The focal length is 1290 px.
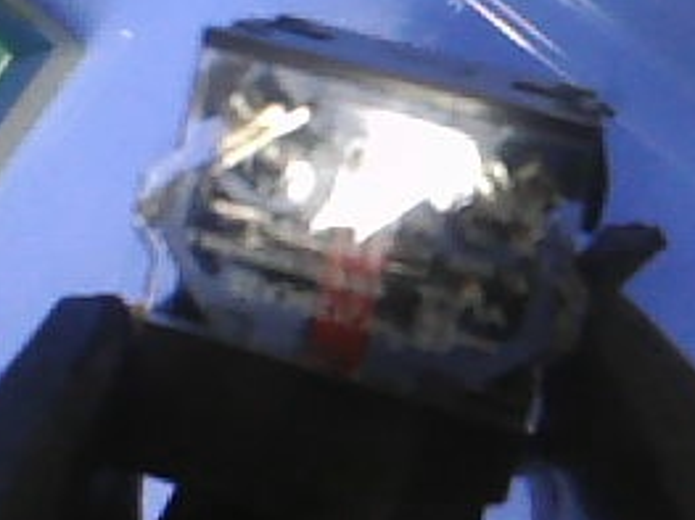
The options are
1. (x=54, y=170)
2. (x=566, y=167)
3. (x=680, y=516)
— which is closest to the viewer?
(x=680, y=516)

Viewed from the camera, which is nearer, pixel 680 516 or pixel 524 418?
pixel 680 516

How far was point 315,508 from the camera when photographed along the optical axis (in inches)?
4.21

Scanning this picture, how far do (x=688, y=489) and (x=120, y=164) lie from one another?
6.14 inches

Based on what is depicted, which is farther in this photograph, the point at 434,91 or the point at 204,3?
the point at 204,3

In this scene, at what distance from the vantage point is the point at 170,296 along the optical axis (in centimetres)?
11.1

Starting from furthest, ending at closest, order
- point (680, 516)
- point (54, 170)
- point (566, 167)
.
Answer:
point (54, 170) → point (566, 167) → point (680, 516)

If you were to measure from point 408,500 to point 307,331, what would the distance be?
0.01 m

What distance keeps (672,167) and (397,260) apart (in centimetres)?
11.6

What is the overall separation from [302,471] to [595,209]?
0.104ft

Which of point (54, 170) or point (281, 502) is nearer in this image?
point (281, 502)

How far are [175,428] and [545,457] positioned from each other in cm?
3.3

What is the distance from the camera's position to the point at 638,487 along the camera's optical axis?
9.2 centimetres

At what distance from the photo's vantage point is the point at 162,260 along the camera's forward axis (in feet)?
0.37

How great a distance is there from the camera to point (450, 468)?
0.354ft

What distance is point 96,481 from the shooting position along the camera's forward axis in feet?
0.33

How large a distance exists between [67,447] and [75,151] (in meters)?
0.14

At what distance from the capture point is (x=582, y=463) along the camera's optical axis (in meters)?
0.11

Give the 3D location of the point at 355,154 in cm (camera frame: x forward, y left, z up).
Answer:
(10.5, -0.1, 0.9)

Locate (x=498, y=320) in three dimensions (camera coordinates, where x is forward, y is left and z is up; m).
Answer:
(0.106, -0.012, -0.005)

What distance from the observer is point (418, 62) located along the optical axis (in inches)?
4.43

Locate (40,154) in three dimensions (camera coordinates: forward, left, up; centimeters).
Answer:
(22.7, 5.4, 1.9)

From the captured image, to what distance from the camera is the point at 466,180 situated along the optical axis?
0.10m
